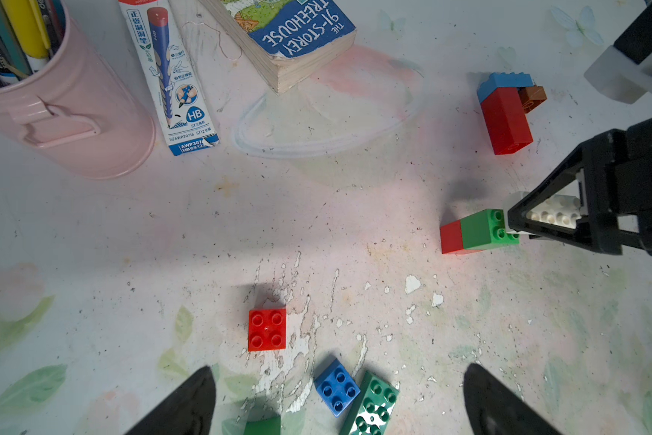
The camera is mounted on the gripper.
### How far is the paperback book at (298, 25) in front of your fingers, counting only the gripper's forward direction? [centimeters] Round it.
Looks like 30 centimeters.

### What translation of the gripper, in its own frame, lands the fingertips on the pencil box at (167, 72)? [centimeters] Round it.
The TCP reaches the pencil box at (167, 72) after a tool-frame translation of 18 centimeters to the left, 10 centimeters up and 25 centimeters forward.

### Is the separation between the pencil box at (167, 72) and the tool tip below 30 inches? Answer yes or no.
Yes.

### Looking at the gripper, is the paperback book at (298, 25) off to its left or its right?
Pretty sure it's left.

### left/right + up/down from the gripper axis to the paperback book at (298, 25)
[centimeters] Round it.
The gripper should go 5 centimeters to the left and 15 centimeters up.

